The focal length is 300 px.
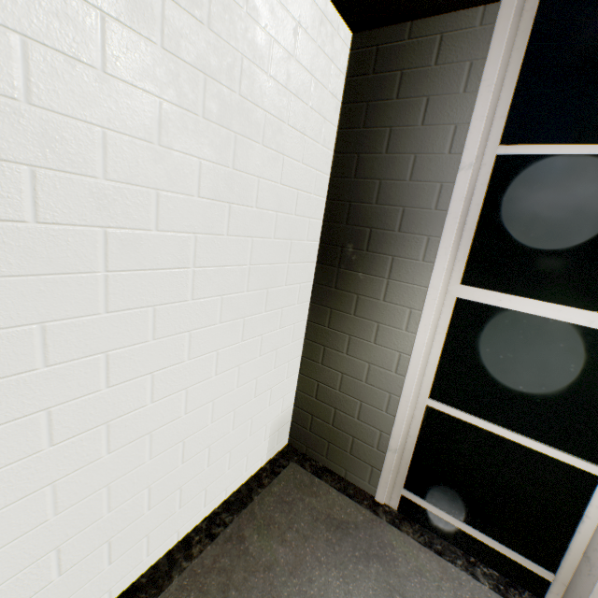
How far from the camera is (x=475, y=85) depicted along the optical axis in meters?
1.73

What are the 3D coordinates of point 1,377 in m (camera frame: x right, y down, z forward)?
(-0.96, 0.25, 0.96)

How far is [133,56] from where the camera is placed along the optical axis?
3.41 feet

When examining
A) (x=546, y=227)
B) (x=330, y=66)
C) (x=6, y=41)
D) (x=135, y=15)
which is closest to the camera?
(x=6, y=41)

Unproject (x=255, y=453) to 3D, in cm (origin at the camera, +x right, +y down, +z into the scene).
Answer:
(-35, 125, 243)

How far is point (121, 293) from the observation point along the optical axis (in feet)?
3.97

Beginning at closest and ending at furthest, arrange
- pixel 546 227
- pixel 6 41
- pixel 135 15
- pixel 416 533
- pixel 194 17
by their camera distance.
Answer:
1. pixel 6 41
2. pixel 135 15
3. pixel 194 17
4. pixel 546 227
5. pixel 416 533

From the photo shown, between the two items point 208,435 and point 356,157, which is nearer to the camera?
point 208,435

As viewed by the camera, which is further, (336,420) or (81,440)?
(336,420)

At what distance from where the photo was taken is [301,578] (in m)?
1.79

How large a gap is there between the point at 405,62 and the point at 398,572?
128 inches

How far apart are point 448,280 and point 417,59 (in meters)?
1.42

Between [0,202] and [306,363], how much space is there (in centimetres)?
217

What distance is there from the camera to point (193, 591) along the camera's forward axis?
166cm

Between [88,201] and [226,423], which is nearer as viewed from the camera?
[88,201]

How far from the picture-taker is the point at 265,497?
2.28 m

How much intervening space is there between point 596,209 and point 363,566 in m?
2.54

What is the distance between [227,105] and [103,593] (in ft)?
8.17

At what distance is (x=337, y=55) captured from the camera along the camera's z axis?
2.00 metres

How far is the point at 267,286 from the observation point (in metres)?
2.00

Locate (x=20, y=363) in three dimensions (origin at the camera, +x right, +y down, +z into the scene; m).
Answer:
(-0.93, 0.22, 0.99)

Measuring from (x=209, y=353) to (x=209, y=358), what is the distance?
3cm

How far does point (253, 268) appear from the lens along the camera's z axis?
1840 millimetres
